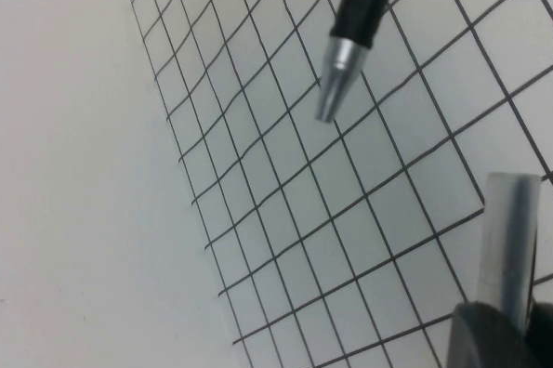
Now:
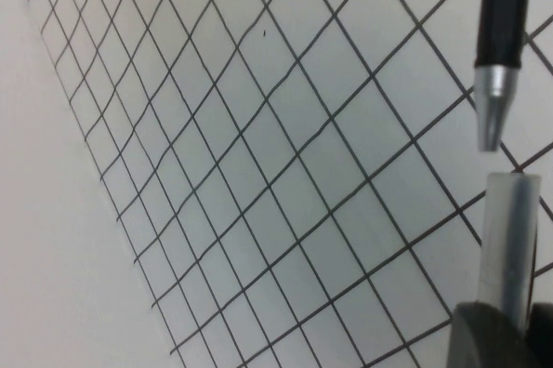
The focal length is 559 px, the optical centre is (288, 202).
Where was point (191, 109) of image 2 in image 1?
[267, 54]
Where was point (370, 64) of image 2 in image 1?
[468, 16]
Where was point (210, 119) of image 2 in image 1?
[286, 66]
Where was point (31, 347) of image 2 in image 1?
[90, 269]
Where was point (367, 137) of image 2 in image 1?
[455, 92]
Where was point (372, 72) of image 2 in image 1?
[469, 24]
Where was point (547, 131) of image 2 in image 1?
out of view
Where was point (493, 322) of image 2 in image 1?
on the gripper
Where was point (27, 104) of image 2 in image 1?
[105, 36]
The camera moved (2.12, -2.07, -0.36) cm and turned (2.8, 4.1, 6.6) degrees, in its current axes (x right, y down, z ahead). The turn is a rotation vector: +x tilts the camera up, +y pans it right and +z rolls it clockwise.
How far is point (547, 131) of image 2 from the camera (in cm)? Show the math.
Same point in image 1: out of view, so can't triangulate
Depth by eye ≈ 30.9 cm
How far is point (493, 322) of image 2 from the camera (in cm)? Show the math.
Same point in image 1: it moves with the camera, so can't triangulate
Depth by eye ≈ 10.1 cm
